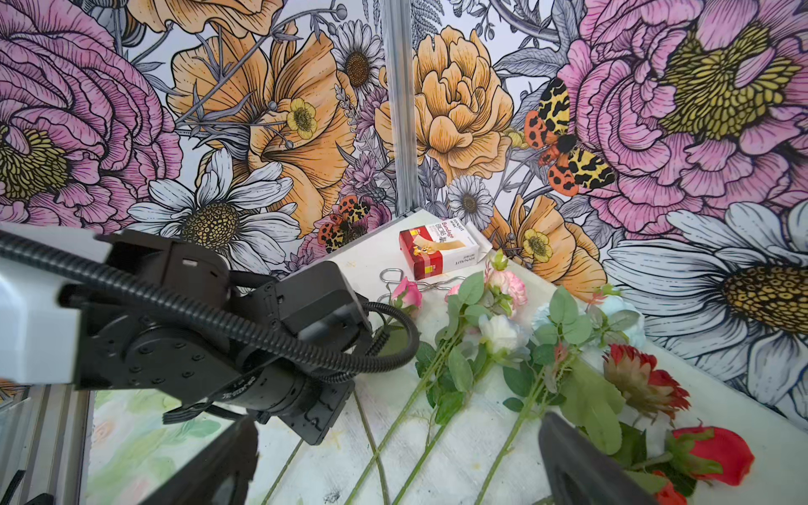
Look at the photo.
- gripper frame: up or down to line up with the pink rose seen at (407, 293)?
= down
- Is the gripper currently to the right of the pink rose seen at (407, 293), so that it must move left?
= No
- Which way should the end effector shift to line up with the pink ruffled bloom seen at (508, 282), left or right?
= right
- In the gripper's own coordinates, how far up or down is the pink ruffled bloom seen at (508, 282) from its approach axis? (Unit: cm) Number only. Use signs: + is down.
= 12.6
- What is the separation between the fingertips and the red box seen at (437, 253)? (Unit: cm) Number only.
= 44.7
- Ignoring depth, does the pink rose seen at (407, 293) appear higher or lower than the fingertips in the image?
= Higher
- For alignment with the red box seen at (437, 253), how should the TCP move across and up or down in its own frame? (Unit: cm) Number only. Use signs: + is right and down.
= 7.2, 13.2
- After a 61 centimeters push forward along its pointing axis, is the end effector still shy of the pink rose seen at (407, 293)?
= No
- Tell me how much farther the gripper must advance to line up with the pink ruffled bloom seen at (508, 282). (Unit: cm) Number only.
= 30.9
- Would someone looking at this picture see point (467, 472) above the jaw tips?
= No
